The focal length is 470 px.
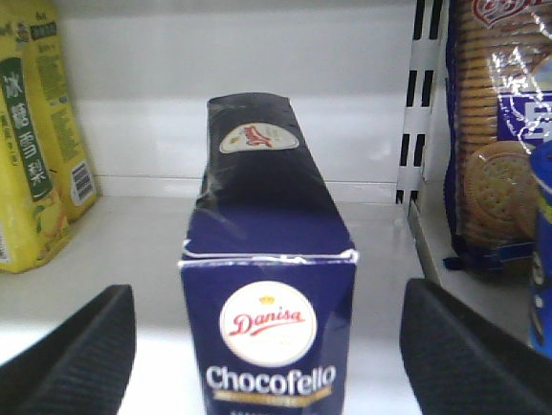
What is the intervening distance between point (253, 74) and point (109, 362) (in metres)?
0.302

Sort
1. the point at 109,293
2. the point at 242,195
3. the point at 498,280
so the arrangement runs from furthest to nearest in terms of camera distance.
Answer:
the point at 498,280
the point at 242,195
the point at 109,293

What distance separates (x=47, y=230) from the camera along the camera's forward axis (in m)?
0.331

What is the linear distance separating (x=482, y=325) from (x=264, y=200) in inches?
2.55

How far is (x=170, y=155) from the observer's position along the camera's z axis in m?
0.409

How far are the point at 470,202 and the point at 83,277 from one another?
254 mm

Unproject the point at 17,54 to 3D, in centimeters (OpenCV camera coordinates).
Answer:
(-16.4, -9.7, 29.7)

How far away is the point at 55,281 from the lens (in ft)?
1.037

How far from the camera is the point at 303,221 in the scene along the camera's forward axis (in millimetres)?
124

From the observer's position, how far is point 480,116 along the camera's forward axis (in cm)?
28.2

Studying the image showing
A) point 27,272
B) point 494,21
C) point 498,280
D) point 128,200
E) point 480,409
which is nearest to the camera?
point 480,409

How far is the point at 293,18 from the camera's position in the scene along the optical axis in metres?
0.347

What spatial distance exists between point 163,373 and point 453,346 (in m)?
0.182

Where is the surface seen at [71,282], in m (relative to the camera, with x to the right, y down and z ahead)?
(-0.136, 0.050, 0.314)

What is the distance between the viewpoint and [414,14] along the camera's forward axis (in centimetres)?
33.8

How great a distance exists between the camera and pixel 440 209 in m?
0.378

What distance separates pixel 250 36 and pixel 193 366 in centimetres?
23.9

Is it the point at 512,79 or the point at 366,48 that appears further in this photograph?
the point at 366,48

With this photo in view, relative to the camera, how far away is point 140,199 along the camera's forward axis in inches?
16.71

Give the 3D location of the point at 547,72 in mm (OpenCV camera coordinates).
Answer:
(148, -74, 262)

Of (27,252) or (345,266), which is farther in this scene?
(27,252)

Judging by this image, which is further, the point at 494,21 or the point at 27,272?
the point at 27,272

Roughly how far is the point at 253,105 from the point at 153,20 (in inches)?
7.36
